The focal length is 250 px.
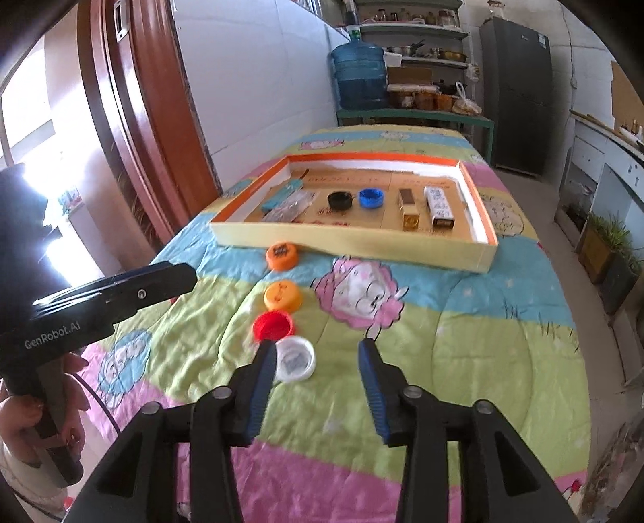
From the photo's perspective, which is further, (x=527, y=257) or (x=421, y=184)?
(x=421, y=184)

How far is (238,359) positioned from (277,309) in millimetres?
49

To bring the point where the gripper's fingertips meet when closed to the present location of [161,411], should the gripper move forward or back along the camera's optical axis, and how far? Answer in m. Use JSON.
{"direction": "back", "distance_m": 0.067}

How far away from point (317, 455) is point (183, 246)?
301 mm

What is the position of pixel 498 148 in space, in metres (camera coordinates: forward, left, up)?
(1.470, -1.542, 1.142)

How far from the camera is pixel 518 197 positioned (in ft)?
4.106

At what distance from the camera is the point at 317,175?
0.391 metres

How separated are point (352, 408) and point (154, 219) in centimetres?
47.8

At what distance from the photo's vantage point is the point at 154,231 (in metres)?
0.464

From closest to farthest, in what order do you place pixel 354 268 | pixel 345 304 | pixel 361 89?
pixel 345 304 → pixel 354 268 → pixel 361 89

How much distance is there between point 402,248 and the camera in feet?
0.676

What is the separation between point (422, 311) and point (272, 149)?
56.3cm

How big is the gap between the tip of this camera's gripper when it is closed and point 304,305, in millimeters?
74

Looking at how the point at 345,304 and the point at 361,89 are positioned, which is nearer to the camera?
the point at 345,304

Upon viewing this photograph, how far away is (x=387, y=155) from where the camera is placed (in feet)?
1.152

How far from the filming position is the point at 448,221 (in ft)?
0.778

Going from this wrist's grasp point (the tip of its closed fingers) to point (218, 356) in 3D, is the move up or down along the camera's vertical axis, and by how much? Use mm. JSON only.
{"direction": "down", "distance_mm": 23}

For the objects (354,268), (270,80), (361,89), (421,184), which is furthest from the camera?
(361,89)

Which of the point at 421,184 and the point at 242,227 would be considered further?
the point at 421,184

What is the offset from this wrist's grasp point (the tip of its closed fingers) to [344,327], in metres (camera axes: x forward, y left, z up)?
(0.051, -0.018, 0.002)

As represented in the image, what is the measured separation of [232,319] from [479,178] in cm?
43.4

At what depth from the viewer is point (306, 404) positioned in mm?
142

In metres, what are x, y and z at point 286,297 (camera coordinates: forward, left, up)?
(0.193, 0.026, -0.013)

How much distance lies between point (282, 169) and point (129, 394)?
0.396 meters

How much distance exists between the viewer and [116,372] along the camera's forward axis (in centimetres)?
16.9

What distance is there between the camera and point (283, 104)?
0.570 meters

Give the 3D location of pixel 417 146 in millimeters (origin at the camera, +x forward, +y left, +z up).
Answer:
(479, -229, 314)
